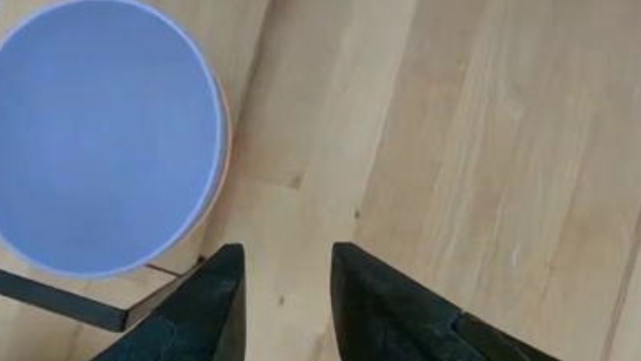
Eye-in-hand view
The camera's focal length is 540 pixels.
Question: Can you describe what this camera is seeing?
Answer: The camera looks down at a pale wooden surface with visible grain and a few small knots. A round, smooth blue-lavender dish sits at the upper left, partly cut off by the edge, with a thin dark bar just below it. Two black gripper fingers reach in from the bottom of the picture.

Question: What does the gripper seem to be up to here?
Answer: Unclear; it's open near a dish, holding nothing visible

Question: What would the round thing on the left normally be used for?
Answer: Holding or serving food

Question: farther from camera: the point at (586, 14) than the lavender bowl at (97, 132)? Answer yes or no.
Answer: Yes.

